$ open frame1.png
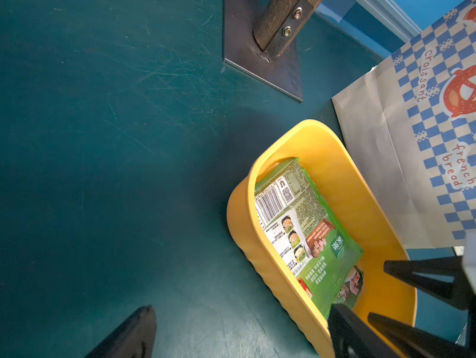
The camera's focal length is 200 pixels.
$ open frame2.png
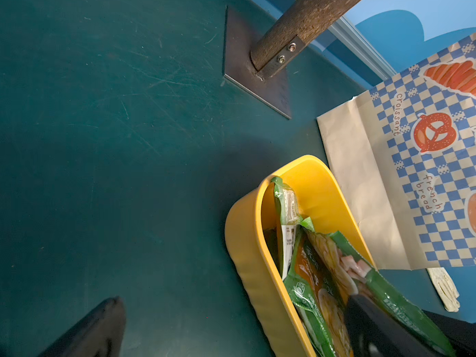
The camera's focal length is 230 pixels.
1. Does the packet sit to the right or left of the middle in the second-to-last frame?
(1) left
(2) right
(2)
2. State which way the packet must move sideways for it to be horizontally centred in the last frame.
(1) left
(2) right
(1)
